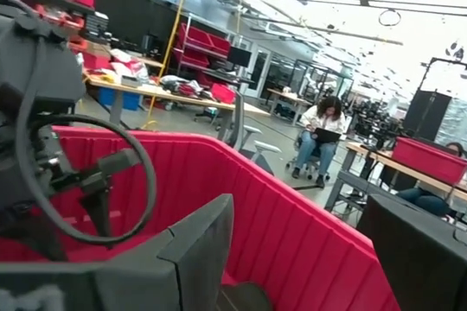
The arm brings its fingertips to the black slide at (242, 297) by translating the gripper 5.2 centimetres to the left, 27.1 centimetres down and 20.5 centimetres forward.
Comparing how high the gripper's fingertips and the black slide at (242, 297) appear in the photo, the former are higher.
